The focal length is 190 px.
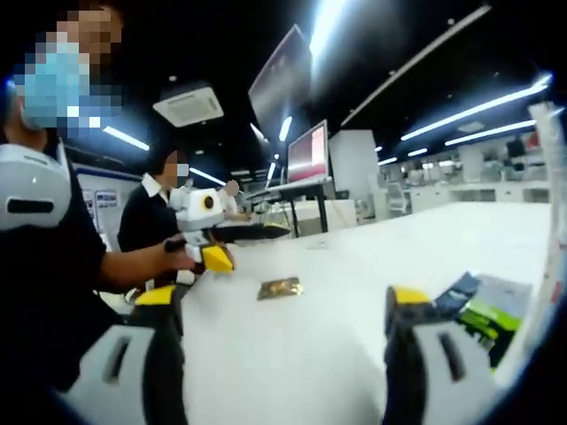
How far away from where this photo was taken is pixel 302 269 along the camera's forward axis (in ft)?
1.061

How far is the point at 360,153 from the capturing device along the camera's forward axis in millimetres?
4486

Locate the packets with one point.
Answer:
[483,310]

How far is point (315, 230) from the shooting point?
2143mm

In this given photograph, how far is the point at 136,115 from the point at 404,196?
4765 mm

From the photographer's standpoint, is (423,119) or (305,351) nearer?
(305,351)

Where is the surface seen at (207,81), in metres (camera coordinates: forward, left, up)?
(1.965, 1.032, 1.752)

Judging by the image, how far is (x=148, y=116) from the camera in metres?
2.237

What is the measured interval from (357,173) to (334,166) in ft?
2.277

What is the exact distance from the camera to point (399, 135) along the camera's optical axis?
431.1 cm

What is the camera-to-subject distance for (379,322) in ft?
0.459

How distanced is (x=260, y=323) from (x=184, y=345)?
8.8 centimetres

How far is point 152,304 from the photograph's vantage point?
74 millimetres

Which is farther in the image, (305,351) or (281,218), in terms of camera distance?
(281,218)

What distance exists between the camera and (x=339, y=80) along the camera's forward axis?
2488 mm

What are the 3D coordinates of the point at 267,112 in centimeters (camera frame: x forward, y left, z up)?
(95.2, 8.9, 55.2)

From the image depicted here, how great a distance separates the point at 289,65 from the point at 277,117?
0.301 m

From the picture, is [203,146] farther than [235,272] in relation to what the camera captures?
Yes

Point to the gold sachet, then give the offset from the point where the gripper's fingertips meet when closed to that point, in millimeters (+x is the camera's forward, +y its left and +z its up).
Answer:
(280, 288), offset (133, 15, -63)
